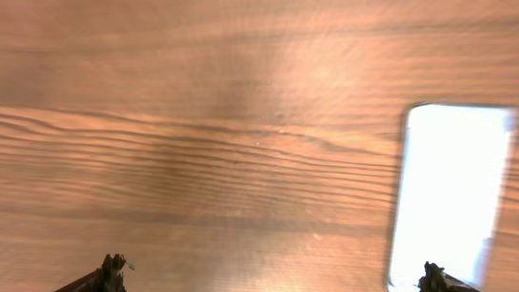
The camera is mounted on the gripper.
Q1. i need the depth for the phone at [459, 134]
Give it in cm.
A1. 23.9

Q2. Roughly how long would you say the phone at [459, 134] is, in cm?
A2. 13.3

